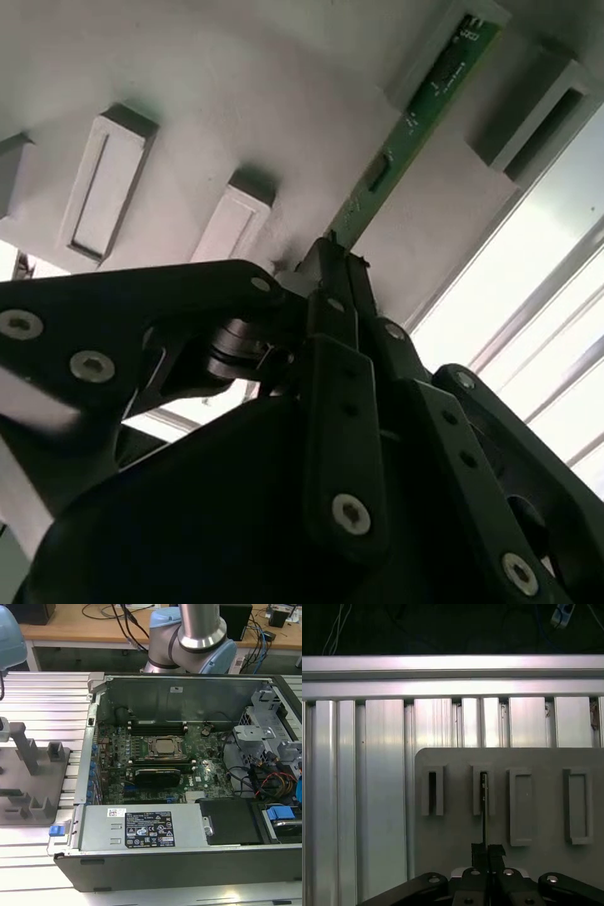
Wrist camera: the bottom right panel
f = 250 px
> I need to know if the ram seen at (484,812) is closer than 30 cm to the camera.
Yes
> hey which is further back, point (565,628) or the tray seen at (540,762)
Point (565,628)
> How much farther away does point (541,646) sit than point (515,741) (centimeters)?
85.2 cm
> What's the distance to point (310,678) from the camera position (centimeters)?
21.8 cm
